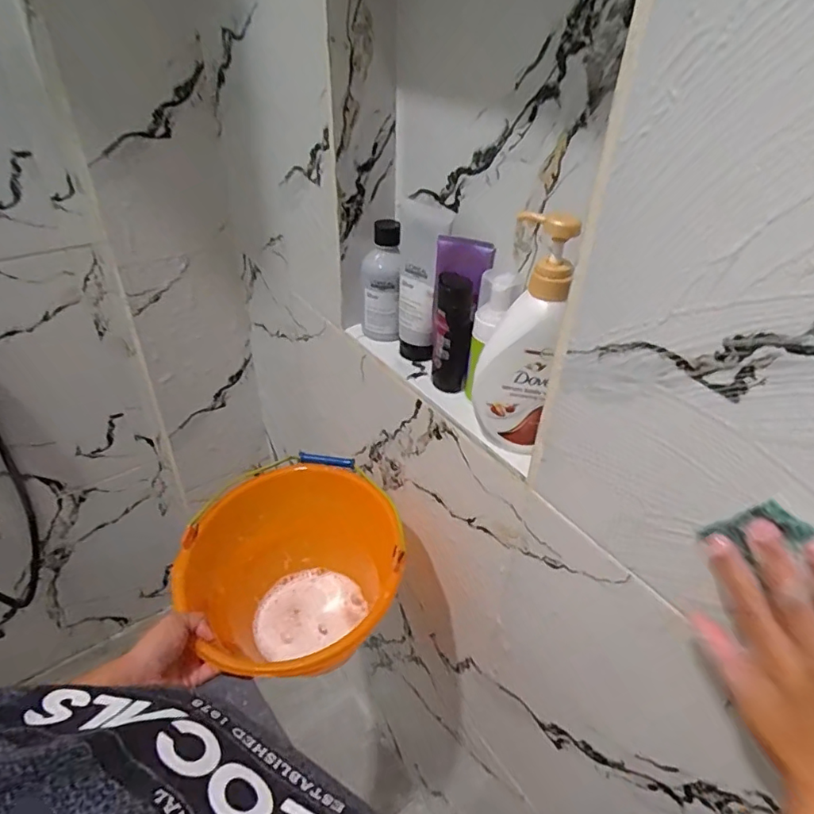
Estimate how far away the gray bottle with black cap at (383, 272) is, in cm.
66.0
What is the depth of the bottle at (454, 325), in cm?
57.7
